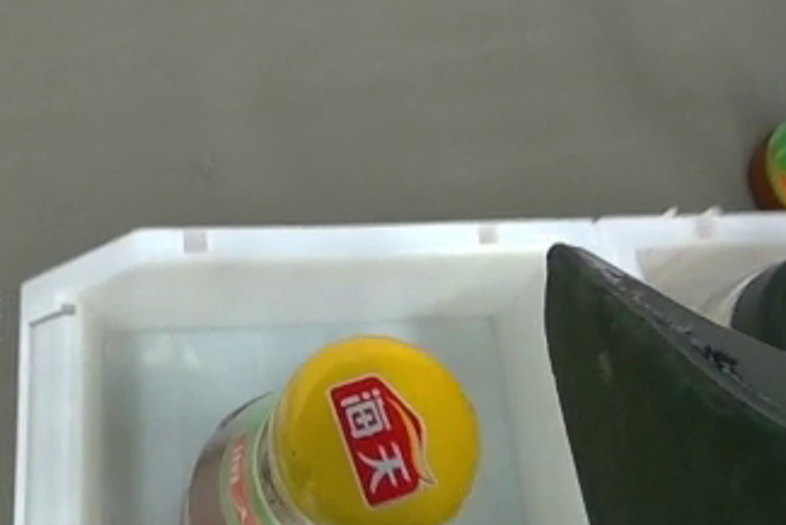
Operator: With respect to the gripper, is the yellow-capped bottle located on the left or on the right?
Robot: right
